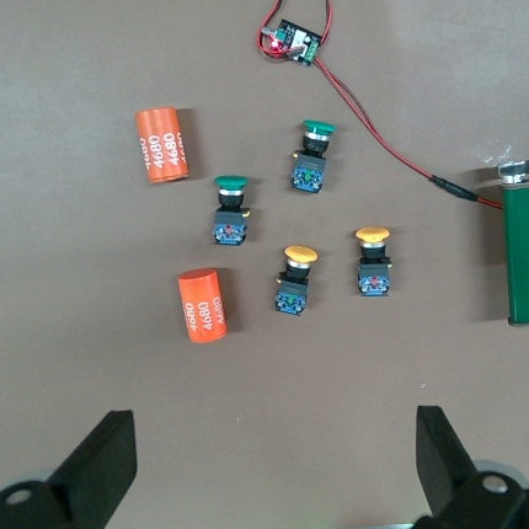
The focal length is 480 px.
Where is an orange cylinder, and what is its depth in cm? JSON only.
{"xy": [159, 123], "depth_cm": 52.4}
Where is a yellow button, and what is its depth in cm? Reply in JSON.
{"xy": [300, 255], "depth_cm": 56.0}
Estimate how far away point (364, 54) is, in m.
0.534
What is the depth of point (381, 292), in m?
0.563
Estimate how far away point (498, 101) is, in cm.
53.8
